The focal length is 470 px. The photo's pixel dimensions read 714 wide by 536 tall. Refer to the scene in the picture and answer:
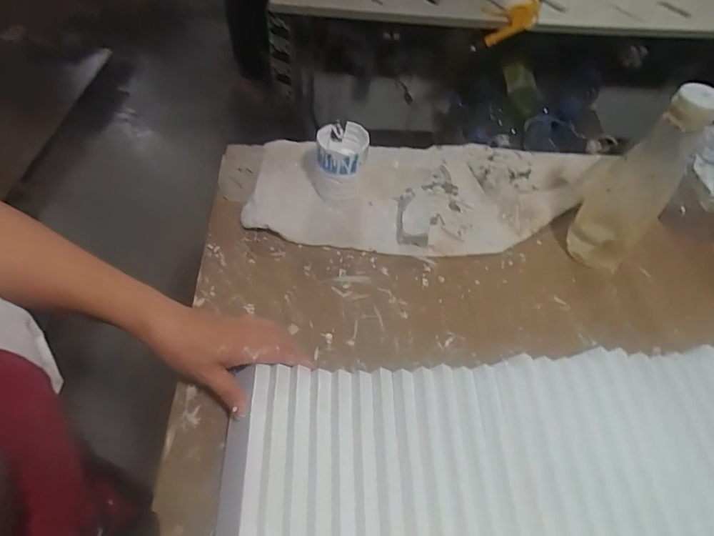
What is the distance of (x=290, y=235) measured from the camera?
1.935 feet

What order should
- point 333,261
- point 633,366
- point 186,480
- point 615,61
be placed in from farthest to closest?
point 615,61 > point 333,261 > point 633,366 > point 186,480

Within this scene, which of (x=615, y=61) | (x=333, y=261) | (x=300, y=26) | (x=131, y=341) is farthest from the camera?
(x=300, y=26)

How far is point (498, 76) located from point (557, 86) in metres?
0.19

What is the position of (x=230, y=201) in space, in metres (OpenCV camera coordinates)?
(-0.170, -0.089, 0.632)

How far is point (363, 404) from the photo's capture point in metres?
0.44

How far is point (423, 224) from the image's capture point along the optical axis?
1.936ft

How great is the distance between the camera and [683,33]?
1.13 metres

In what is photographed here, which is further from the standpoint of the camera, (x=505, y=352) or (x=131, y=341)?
(x=131, y=341)

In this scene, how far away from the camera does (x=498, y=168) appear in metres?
0.69

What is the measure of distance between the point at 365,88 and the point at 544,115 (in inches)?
24.32

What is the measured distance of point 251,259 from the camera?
571 mm

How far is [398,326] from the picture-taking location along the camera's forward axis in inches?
20.68

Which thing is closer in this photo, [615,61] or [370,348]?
[370,348]

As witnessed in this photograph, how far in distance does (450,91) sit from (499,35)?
14.75 inches

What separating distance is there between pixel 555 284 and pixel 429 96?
1.12 metres

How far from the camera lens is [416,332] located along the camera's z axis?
20.54 inches

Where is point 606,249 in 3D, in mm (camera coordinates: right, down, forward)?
(296, -22, 557)

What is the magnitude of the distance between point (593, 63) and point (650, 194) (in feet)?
3.02

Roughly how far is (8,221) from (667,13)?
55.23 inches

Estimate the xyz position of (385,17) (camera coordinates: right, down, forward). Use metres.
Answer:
(0.065, -0.576, 1.082)

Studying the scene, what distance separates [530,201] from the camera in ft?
2.18

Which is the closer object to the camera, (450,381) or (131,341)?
(450,381)
